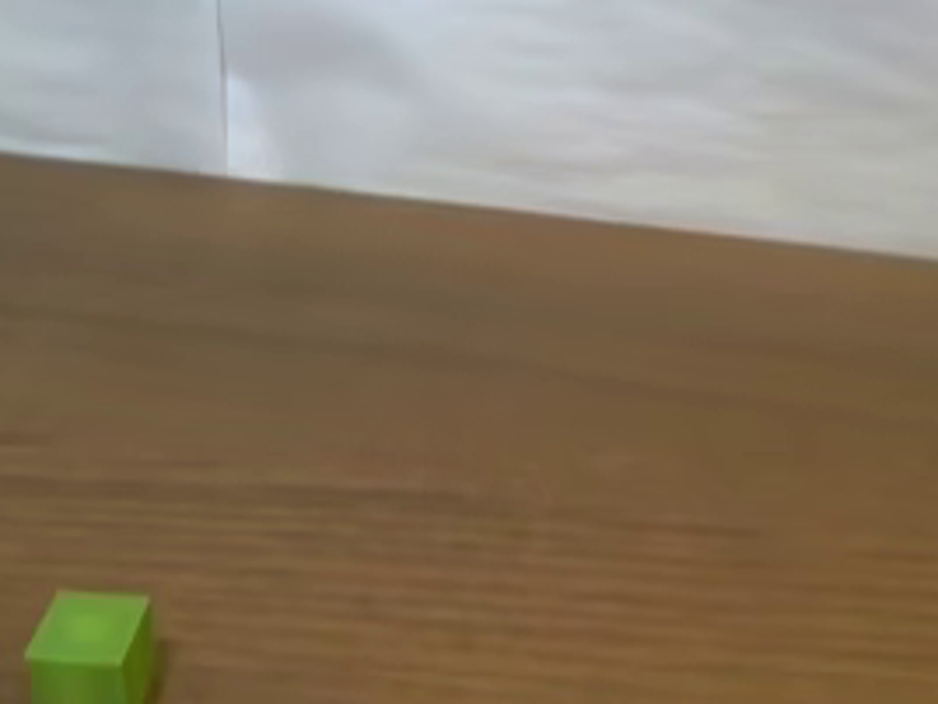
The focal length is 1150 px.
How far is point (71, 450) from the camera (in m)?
0.422
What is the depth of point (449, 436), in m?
0.447
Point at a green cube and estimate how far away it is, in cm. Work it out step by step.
Pixel: (92, 660)
Opposite edges: (29, 661), (152, 661)
Span in the image = 152 - 29 = 123 px
True span: about 3.1 cm
Depth = focal length * true span / span in the image = 1150 * 3.1 / 123 = 29.0 cm
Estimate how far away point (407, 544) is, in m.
0.392
